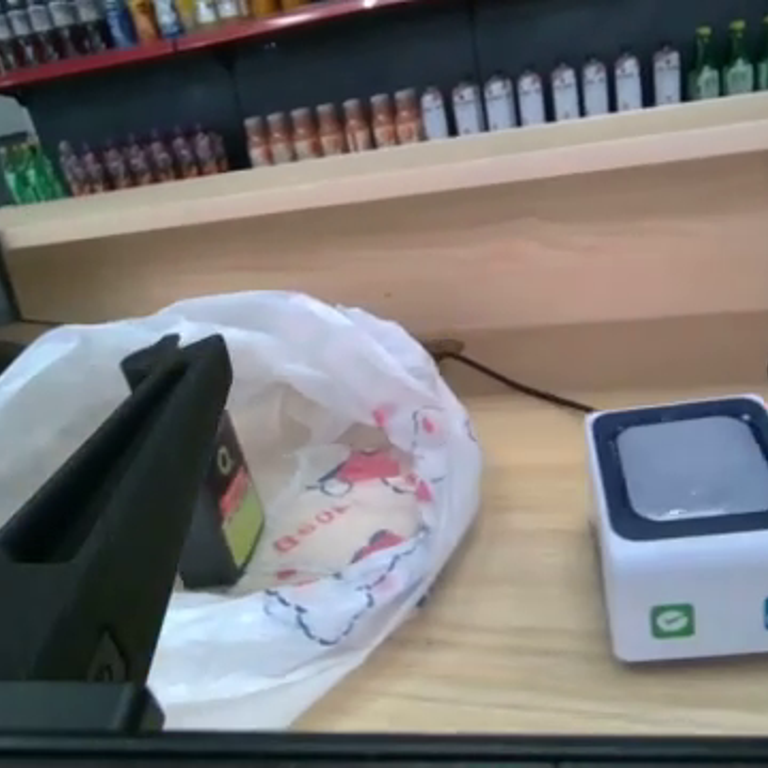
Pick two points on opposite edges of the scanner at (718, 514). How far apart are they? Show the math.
Physical span ≈ 12.1 cm
Edge pixels: (706, 401), (733, 653)
Apparent span = sqrt((733 - 706)^2 + (653 - 401)^2) = 253 px
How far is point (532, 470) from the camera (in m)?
0.454
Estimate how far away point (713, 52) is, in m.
1.735
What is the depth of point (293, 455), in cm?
51.5
